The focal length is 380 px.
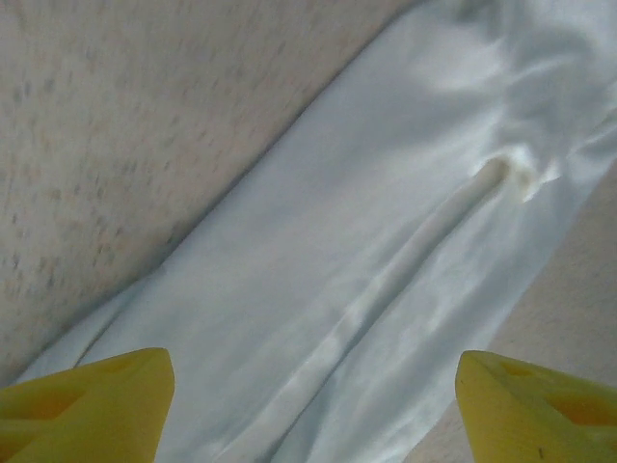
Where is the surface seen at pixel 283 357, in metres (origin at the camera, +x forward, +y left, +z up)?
(0.227, 0.015, -0.076)

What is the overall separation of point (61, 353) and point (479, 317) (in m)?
0.28

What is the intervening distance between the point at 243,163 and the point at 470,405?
0.519 feet

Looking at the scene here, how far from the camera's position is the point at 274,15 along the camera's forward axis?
20.2 cm

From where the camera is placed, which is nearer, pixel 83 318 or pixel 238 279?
pixel 83 318

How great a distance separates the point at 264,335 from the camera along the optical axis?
8.66 inches

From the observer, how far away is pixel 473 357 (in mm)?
85

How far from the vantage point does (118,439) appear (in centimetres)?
7.0

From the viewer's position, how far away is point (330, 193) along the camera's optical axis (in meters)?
0.23

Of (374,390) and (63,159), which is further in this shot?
(374,390)

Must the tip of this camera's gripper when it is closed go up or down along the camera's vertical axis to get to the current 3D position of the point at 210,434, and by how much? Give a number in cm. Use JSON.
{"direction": "down", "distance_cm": 8.2}

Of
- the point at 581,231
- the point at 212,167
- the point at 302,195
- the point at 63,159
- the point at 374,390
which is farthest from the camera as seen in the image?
the point at 581,231

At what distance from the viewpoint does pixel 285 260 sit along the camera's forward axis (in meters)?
0.22

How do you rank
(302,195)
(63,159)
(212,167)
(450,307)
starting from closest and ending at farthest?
1. (63,159)
2. (212,167)
3. (302,195)
4. (450,307)

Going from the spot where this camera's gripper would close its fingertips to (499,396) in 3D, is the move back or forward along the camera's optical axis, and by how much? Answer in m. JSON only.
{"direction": "back", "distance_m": 0.020}

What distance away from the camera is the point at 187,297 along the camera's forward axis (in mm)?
198

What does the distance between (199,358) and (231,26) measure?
17.7cm

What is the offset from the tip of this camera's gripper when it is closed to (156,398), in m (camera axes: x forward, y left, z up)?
(-0.007, 0.036, -0.004)

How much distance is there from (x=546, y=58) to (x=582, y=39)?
53 mm

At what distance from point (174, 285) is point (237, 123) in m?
0.09

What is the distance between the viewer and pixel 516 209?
307 millimetres

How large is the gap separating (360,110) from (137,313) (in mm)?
172

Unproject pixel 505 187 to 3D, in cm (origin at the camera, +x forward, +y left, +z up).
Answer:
(29.9, -15.8, 3.5)

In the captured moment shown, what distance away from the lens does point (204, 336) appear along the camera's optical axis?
0.671 ft

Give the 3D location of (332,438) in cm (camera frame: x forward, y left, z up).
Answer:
(25.0, -1.6, -13.9)

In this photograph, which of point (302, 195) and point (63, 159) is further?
point (302, 195)

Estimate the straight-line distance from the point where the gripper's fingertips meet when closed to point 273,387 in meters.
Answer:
0.15
